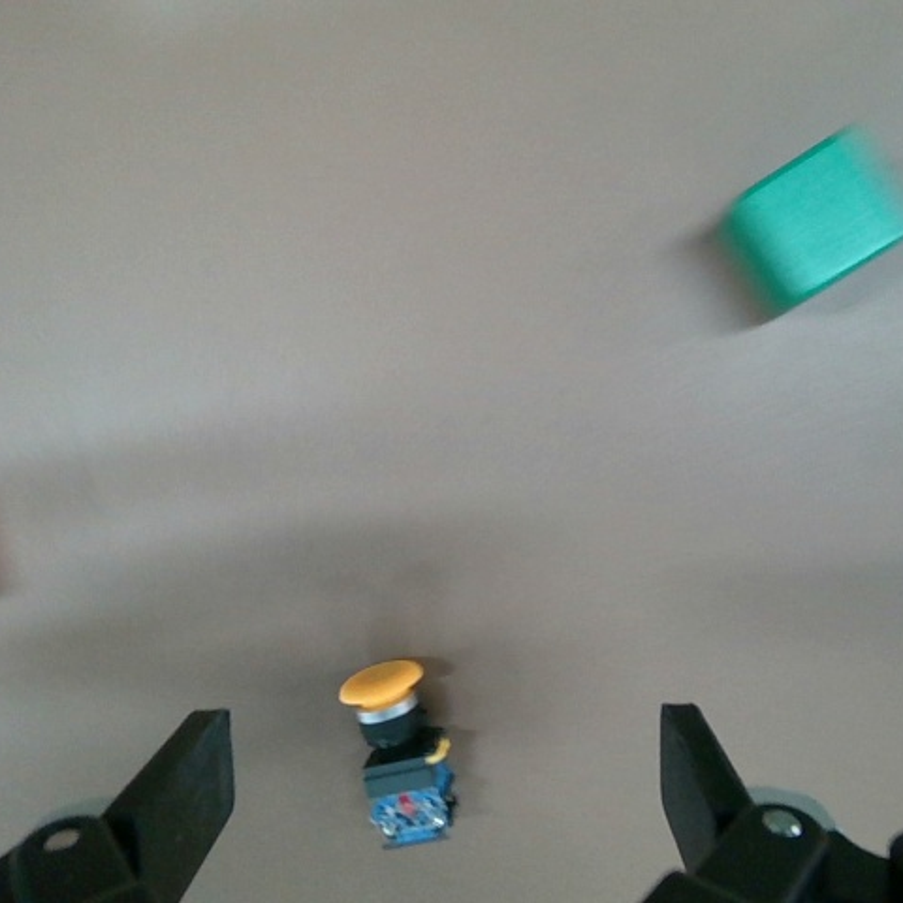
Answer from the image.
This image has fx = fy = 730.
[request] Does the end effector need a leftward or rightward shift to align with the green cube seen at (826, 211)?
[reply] right
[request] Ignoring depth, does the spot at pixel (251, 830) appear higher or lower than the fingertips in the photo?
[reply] lower
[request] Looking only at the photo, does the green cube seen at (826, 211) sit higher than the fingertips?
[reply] yes
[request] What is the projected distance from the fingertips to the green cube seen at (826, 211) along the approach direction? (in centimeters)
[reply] 13.0 centimeters
